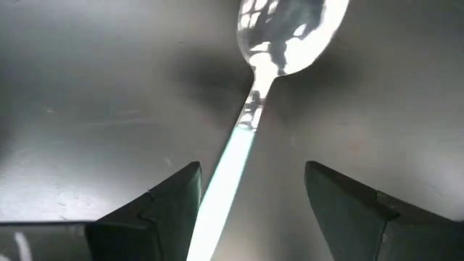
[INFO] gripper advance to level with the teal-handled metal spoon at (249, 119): 1.3 in.
